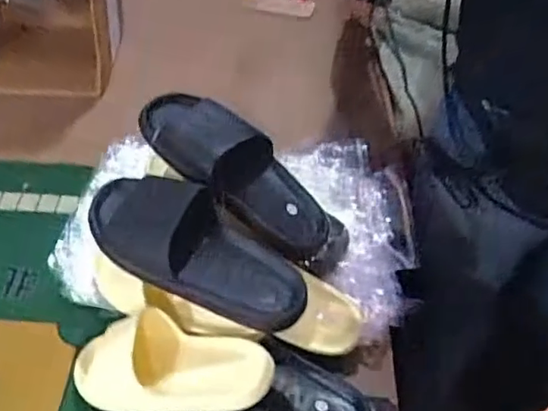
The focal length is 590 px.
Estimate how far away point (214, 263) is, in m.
0.599
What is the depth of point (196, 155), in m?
0.655
